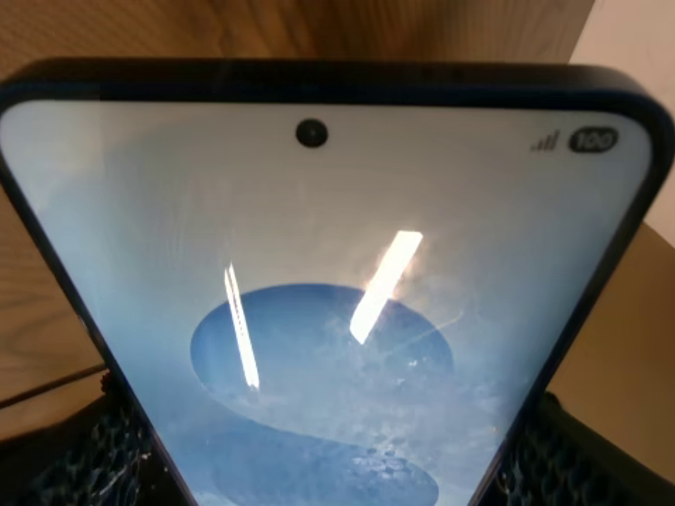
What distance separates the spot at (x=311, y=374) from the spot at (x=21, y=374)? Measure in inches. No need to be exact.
14 inches
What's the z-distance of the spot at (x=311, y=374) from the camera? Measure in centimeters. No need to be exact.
8 centimeters
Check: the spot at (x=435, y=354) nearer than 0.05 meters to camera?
No
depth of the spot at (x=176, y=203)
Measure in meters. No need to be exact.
0.06 meters
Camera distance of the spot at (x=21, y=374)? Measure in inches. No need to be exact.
13 inches
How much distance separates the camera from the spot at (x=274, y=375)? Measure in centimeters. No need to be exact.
8 centimeters
